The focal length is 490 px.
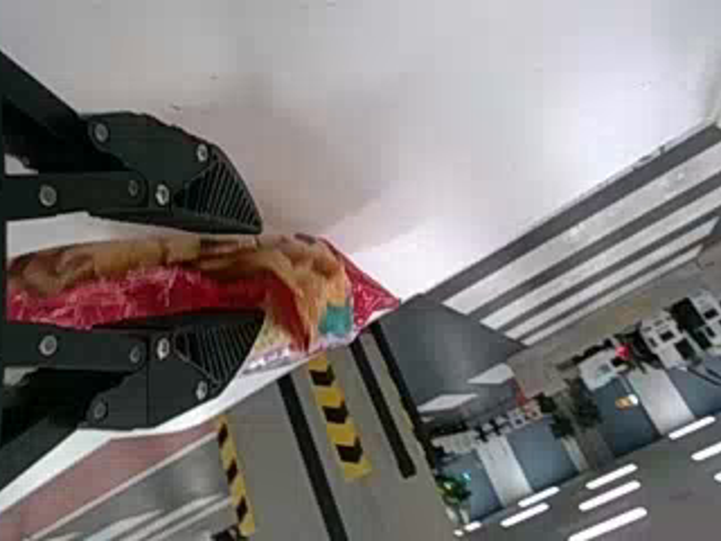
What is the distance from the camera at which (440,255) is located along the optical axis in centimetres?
50.7

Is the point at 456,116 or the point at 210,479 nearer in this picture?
the point at 456,116

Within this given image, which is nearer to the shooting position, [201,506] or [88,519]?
[88,519]

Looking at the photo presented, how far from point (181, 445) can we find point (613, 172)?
12.546 feet

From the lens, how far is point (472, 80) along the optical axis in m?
0.294

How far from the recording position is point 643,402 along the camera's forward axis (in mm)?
11947

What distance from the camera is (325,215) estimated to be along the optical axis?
14.52 inches

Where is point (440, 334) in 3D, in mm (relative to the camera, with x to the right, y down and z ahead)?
(650, 514, 3886)

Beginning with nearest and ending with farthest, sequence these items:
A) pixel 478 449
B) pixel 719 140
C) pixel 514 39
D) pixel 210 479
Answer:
pixel 514 39 < pixel 719 140 < pixel 210 479 < pixel 478 449

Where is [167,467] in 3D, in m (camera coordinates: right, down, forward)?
(-1.532, 1.589, 4.127)

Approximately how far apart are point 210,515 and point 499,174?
325.62 inches

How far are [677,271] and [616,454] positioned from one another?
27.310ft

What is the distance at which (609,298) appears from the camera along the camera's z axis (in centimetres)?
545.8

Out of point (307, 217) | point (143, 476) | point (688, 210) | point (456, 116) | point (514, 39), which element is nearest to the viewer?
point (514, 39)

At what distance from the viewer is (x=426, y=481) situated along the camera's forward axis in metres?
2.774

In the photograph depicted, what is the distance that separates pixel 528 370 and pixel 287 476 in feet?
15.254

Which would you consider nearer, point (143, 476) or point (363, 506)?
point (363, 506)

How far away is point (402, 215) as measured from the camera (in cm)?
40.8

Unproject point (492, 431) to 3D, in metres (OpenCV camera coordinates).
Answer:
(3.744, 4.556, 13.499)

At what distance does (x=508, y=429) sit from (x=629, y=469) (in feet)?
11.965

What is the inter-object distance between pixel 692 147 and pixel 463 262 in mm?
2678

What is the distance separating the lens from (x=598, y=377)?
8.390 m

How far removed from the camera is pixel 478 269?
287.4 cm
